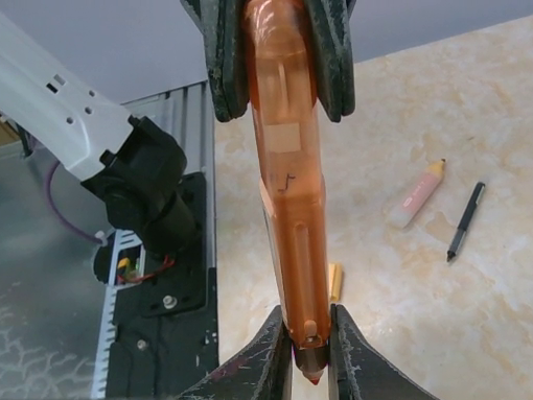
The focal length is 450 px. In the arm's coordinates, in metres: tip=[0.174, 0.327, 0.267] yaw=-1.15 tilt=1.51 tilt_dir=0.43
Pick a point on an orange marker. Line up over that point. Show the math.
Orange marker: at (287, 178)
Spot straight below the gripper: (313, 316)
Gap right in the image ≈ 0.007 m (measured parallel to the ground, though from here the point appears left of the landing spot)
Gap up in the image ≈ -0.004 m
Image right, in the arm's axes = (cos(yaw), sin(yaw)) = (cos(-1.15), sin(-1.15)) = (0.408, -0.913)
Image up, in the arm's axes = (-sin(yaw), cos(yaw)) = (0.913, 0.408)
Move = gap right * image right + gap up * image up = 0.007 * (0.408, -0.913) + (-0.004) * (0.913, 0.408) = (-0.001, -0.008) m
New position = tip + move = (0.174, 0.327) + (-0.001, -0.008) = (0.173, 0.319) m
Length of the move = sqrt((-0.001)^2 + (-0.008)^2) = 0.008 m
Lined up before the move (within 0.02 m)? 0.008 < 0.02, so yes
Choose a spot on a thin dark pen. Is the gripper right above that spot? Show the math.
Thin dark pen: at (465, 221)
Spot straight below the gripper: (313, 316)
Gap right in the image ≈ 0.108 m
Gap up in the image ≈ 0.227 m
Image right, in the arm's axes = (cos(yaw), sin(yaw)) = (cos(-1.15), sin(-1.15)) = (0.408, -0.913)
Image up, in the arm's axes = (-sin(yaw), cos(yaw)) = (0.913, 0.408)
Move = gap right * image right + gap up * image up = 0.108 * (0.408, -0.913) + 0.227 * (0.913, 0.408) = (0.251, -0.006) m
New position = tip + move = (0.174, 0.327) + (0.251, -0.006) = (0.425, 0.321) m
Length of the move = sqrt(0.251^2 + (-0.006)^2) = 0.251 m
Lined up (within 0.02 m)? 0.251 >= 0.02, so no
